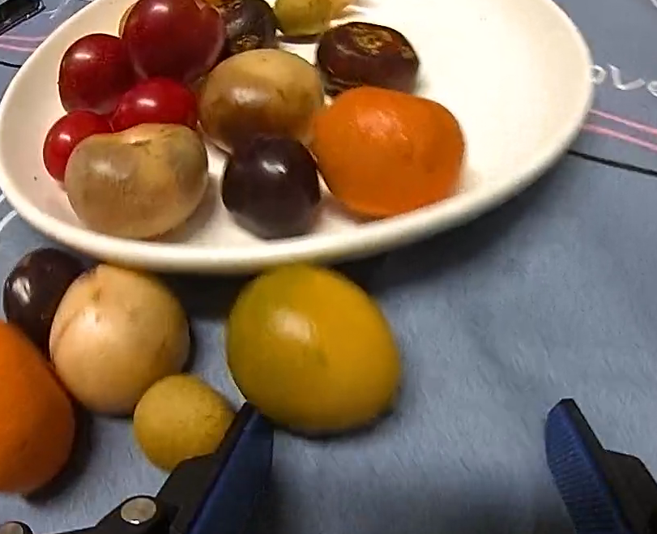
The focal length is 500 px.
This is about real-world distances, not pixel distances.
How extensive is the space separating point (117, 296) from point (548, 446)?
0.114m

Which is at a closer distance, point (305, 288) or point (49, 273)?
point (305, 288)

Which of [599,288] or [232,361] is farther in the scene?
[599,288]

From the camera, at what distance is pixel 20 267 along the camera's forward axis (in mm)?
134

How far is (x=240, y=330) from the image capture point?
10.8cm

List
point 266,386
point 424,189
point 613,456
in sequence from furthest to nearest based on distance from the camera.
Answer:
point 424,189 → point 266,386 → point 613,456

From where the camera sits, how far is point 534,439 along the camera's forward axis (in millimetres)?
113

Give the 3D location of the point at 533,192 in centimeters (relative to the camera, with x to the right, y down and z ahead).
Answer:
(7.1, -2.7, 16.4)

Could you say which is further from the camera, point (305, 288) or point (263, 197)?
point (263, 197)

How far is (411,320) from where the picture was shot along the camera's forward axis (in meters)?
0.137

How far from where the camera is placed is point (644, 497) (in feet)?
0.222

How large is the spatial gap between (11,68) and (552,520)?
373mm

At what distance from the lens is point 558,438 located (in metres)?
0.100

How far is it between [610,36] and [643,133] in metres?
0.095

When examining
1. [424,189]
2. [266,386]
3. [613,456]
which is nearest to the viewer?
[613,456]

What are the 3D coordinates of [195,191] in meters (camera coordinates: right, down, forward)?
(-0.040, -0.022, 0.145)

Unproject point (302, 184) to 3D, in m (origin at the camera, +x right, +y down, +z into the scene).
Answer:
(-0.008, -0.023, 0.139)

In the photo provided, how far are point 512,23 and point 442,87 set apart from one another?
0.185 ft

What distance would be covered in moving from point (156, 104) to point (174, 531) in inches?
5.51

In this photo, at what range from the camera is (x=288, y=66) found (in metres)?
0.161

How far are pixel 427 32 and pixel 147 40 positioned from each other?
5.36 inches

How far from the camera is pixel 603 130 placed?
0.183 metres

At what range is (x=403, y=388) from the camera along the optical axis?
0.413 ft
